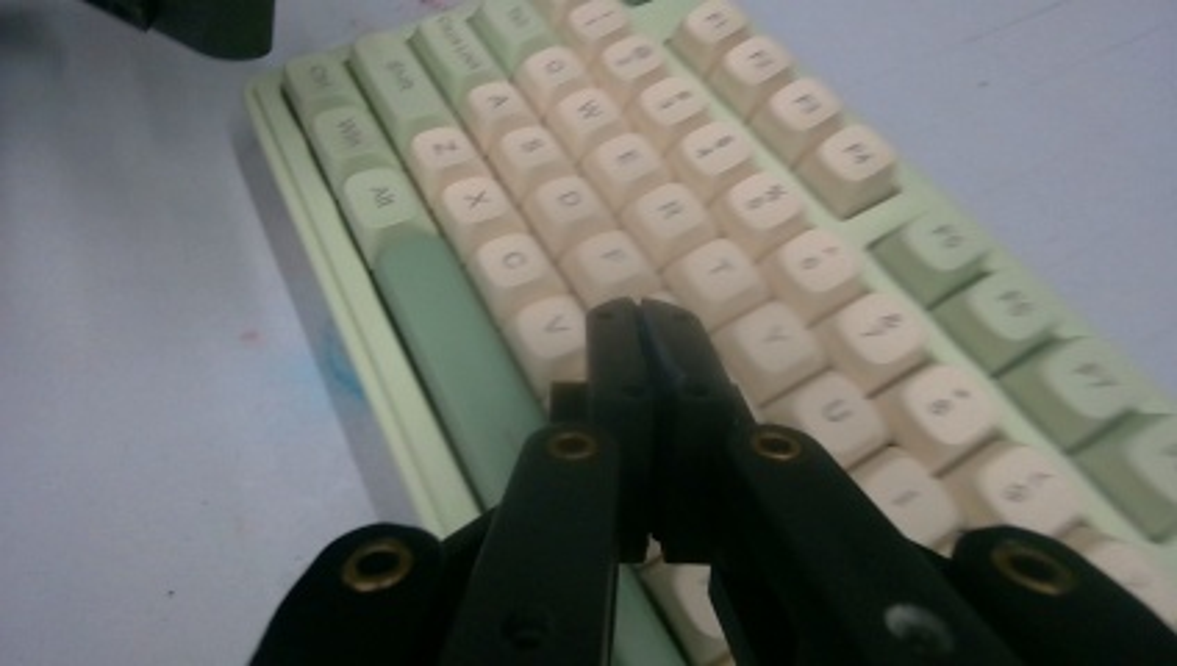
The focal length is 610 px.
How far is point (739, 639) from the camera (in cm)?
6.7
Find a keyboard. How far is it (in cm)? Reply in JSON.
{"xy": [545, 156], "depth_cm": 14.5}
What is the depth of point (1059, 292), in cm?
17.3
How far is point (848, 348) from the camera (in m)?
0.120
